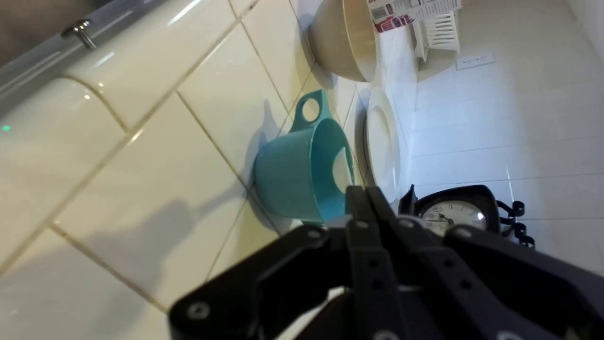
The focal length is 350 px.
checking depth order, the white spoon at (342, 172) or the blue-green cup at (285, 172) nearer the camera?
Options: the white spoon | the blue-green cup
the blue-green cup
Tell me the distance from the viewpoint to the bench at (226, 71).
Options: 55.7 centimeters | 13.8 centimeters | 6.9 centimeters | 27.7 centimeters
27.7 centimeters
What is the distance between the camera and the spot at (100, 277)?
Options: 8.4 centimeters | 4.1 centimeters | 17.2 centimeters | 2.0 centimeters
17.2 centimeters
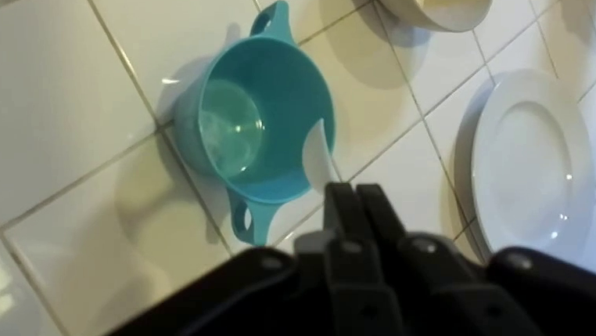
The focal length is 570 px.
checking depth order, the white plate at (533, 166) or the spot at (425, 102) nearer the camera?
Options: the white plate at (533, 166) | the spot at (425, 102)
the spot at (425, 102)
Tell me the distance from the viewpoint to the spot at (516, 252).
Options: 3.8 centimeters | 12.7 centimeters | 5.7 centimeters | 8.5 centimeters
12.7 centimeters
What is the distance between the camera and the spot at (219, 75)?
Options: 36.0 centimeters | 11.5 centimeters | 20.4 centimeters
36.0 centimeters
